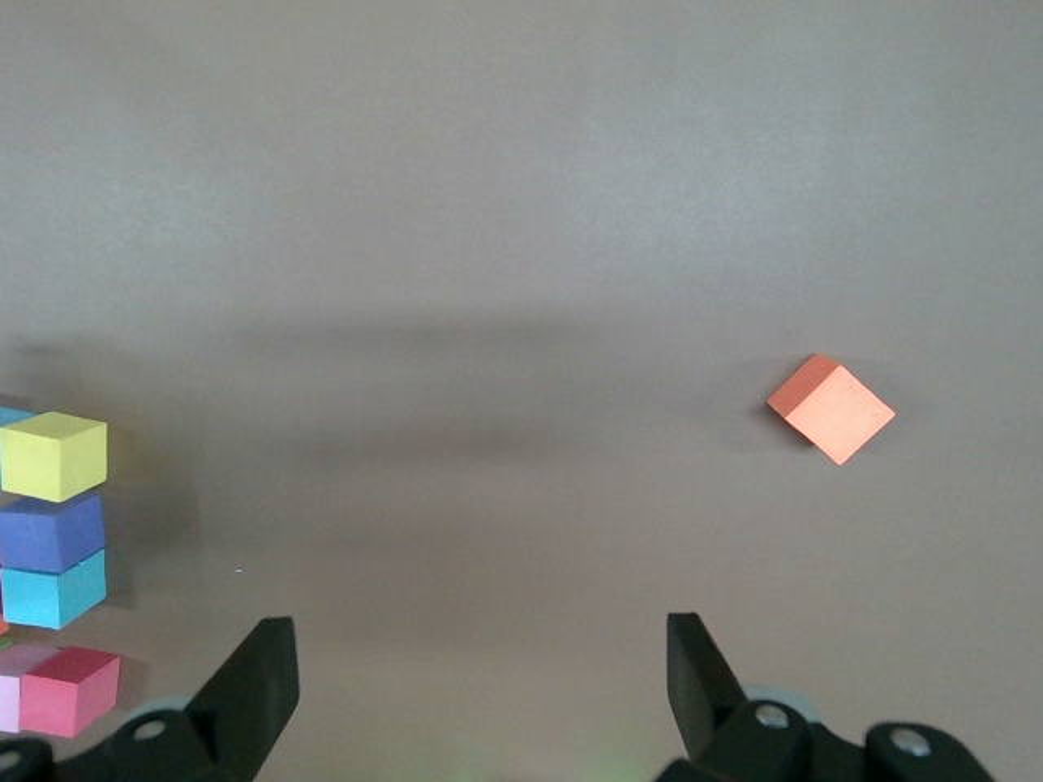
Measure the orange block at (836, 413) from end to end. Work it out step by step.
Physical size ≈ 7.9 cm
Edge pixels: (794, 374), (867, 441)
Size in pixels = √((867 - 794)² + (441 - 374)²) = 99 px
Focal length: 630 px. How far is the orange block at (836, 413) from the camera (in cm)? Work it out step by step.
Distance from the camera = focal length × physical size / size in pixels = 630 × 7.9 / 99 = 50.3 cm
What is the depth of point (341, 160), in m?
0.552
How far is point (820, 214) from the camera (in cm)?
52.0
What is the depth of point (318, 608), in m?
0.654
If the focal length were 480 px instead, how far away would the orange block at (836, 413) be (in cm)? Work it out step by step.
Distance from the camera = focal length × physical size / size in pixels = 480 × 7.9 / 99 = 38.3 cm
